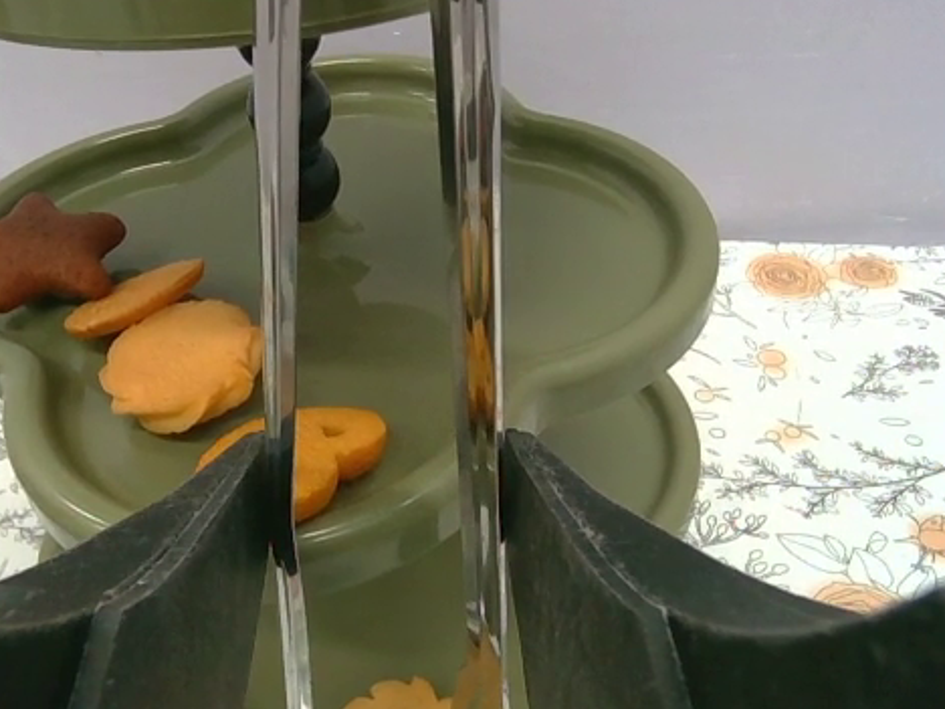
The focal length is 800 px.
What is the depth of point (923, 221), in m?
0.430
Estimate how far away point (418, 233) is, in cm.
25.5
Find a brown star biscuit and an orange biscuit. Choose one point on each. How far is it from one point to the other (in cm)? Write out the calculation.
Brown star biscuit: at (41, 251), depth: about 23.9 cm
Orange biscuit: at (136, 299), depth: about 22.0 cm
Gap in the image plane: about 3.8 cm
Depth gap = 23.9 - 22.0 = 1.9 cm
Distance = sqrt(gap in the image plane^2 + depth gap^2) = sqrt(3.8^2 + 1.9^2) = 4.2 cm
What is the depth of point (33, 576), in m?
0.082
